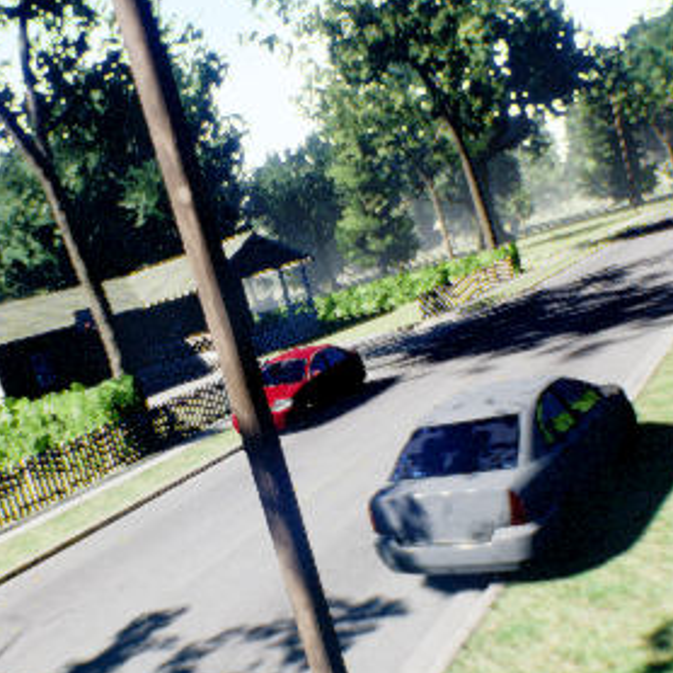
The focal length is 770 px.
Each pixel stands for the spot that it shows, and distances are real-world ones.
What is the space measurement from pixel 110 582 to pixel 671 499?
24.9 feet

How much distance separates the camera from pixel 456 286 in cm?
4007

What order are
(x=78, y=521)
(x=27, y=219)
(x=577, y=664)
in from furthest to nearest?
(x=27, y=219) → (x=78, y=521) → (x=577, y=664)

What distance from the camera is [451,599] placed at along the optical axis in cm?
788

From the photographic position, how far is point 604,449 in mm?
9349

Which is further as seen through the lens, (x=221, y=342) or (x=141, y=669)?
(x=141, y=669)

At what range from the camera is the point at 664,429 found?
11.3m

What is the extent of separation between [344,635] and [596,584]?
2430 millimetres

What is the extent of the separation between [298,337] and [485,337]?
2109cm

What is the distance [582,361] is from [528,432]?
410 inches

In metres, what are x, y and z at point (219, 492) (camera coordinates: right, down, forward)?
(-2.35, 3.09, 14.72)

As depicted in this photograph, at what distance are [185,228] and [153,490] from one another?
1288cm

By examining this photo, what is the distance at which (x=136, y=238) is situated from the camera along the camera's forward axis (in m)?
61.1

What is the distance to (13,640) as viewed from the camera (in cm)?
965

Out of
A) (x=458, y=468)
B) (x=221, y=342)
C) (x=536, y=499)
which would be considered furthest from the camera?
(x=458, y=468)

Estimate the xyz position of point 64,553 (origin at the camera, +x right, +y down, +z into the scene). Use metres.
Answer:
(-4.96, 3.95, 13.31)

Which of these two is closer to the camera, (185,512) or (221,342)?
(221,342)

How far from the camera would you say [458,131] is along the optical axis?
166 ft

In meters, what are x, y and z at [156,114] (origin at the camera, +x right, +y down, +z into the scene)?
(-0.95, -1.12, 4.01)

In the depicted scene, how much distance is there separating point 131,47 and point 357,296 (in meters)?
49.1

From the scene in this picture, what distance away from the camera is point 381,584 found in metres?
8.63

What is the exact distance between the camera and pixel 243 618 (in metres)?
8.58

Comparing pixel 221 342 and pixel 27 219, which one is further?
pixel 27 219
